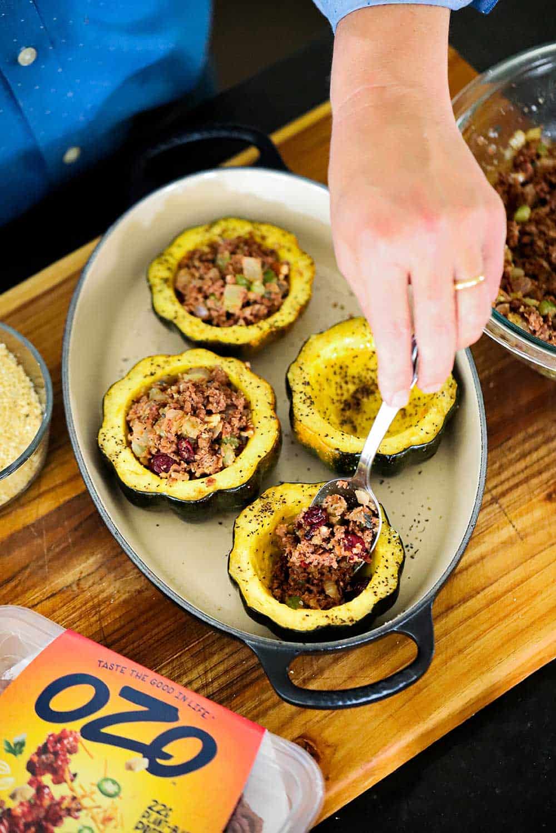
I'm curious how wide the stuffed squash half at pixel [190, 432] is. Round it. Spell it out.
Twelve centimetres.
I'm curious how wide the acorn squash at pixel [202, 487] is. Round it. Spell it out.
Eleven centimetres.
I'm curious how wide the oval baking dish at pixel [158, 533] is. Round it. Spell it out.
Twenty-seven centimetres.
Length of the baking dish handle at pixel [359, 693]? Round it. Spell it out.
Nine centimetres.
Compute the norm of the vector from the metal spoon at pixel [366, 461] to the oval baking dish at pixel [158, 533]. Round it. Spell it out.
Fifteen centimetres.
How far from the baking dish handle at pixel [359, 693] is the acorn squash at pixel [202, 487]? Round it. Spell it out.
Seventeen centimetres.
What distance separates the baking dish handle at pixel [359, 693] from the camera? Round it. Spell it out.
Sixty-eight centimetres.
